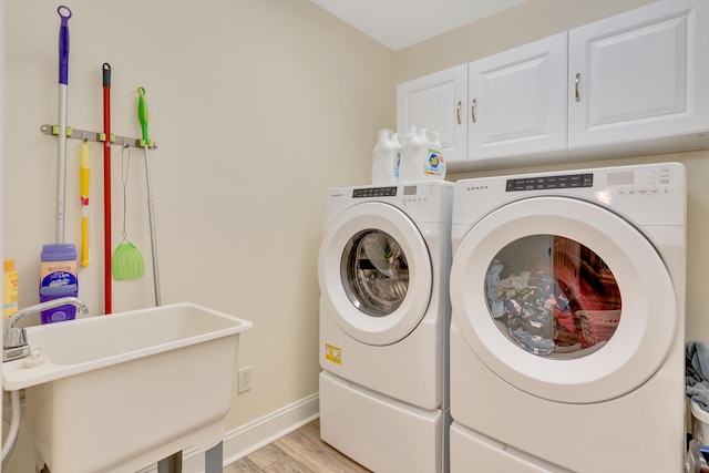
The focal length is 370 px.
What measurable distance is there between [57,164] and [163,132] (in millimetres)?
371

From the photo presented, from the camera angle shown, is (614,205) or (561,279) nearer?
(614,205)

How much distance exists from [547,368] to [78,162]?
166 cm

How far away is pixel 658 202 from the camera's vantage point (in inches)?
39.6

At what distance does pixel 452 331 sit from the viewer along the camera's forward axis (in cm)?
135

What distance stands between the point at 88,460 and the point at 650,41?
219 centimetres

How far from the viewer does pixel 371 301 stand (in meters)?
1.73

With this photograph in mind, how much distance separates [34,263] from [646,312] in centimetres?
181

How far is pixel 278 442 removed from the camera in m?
1.80

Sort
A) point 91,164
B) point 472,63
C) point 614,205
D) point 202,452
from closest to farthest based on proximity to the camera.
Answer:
1. point 614,205
2. point 91,164
3. point 202,452
4. point 472,63

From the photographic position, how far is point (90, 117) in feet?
4.11

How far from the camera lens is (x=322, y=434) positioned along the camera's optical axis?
1.76 meters

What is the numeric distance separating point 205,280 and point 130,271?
0.30 meters

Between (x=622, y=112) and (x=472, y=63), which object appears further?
(x=472, y=63)

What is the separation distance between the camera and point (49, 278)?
110 cm

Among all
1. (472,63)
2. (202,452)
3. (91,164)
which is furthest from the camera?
(472,63)

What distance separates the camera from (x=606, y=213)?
107cm

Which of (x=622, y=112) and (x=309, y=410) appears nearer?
(x=622, y=112)

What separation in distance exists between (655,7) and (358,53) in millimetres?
1461

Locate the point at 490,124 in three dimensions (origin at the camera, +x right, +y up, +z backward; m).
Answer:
(0.68, 0.56, -1.84)

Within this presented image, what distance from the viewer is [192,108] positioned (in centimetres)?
151

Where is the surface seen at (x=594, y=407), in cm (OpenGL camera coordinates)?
(70, -50, -107)

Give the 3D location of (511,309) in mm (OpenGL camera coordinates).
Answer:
(578, -270, -1357)
